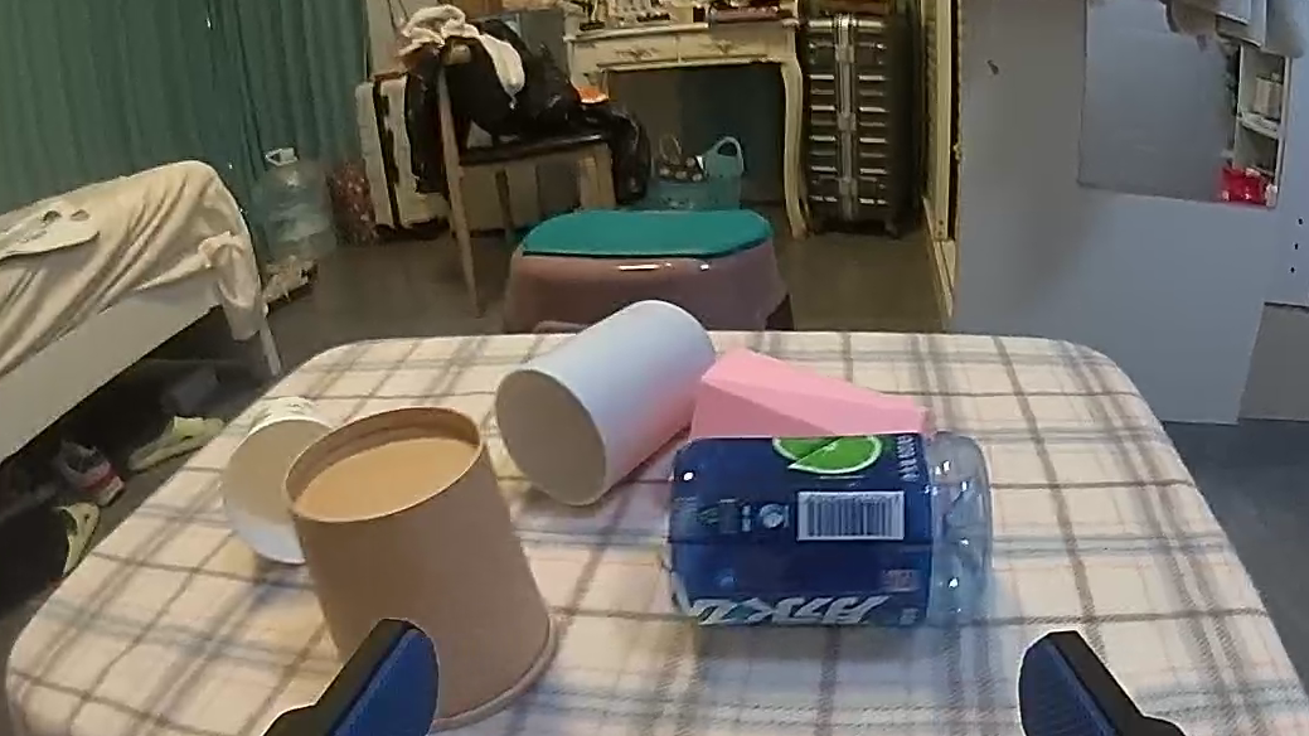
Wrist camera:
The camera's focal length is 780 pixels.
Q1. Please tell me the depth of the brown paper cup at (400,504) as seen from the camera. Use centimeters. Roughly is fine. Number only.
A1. 22

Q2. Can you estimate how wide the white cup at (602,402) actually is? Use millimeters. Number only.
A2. 64

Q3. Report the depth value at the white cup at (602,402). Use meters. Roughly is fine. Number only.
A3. 0.33

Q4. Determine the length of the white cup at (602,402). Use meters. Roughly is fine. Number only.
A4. 0.11

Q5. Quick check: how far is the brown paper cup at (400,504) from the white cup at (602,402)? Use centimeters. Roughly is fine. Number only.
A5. 13

